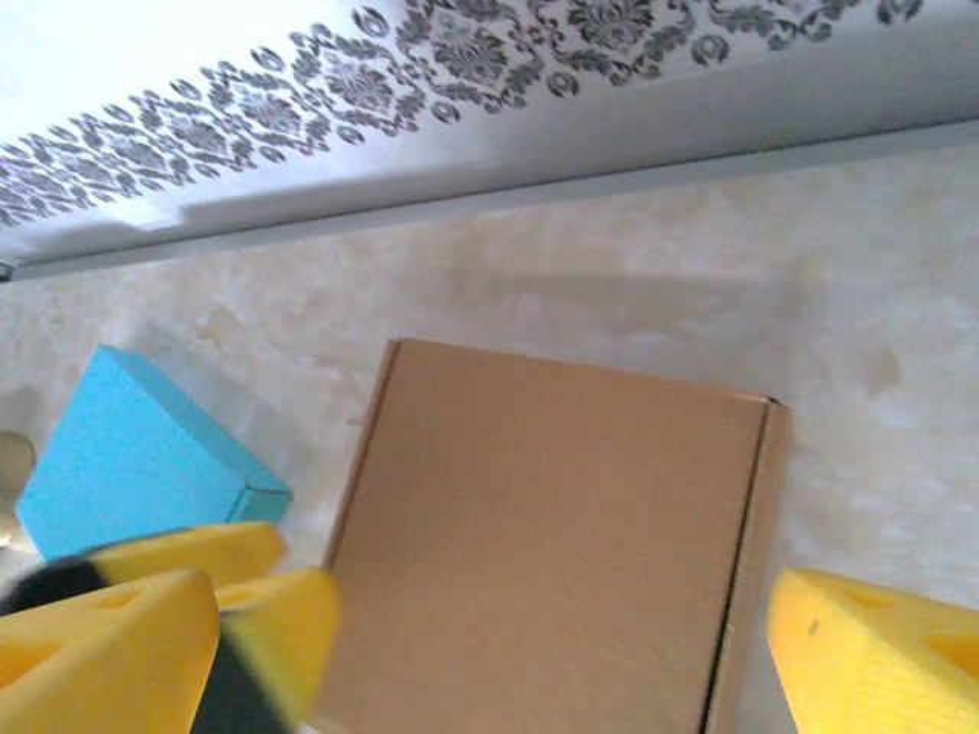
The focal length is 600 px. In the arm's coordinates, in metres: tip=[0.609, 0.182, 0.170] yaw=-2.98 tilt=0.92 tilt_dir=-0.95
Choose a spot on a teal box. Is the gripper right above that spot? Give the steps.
Teal box: pixel (133, 465)
Where the gripper would land: (661, 593)
Gap right in the picture: about -0.306 m
Gap up in the picture: about 0.068 m
Picture right, in the arm's axes = (cos(yaw), sin(yaw)) = (cos(-2.98), sin(-2.98)) = (-0.987, -0.161)
Picture up, in the arm's axes = (-sin(yaw), cos(yaw)) = (0.161, -0.987)
Move = gap right * picture right + gap up * picture up = -0.306 * (-0.987, -0.161) + 0.068 * (0.161, -0.987) = (0.313, -0.018) m
Goal = tip + move = (0.609, 0.182) + (0.313, -0.018) = (0.922, 0.164) m
Distance to move = sqrt(0.313^2 + (-0.018)^2) = 0.314 m
Lined up (within 0.02 m)? 0.314 >= 0.02, so no
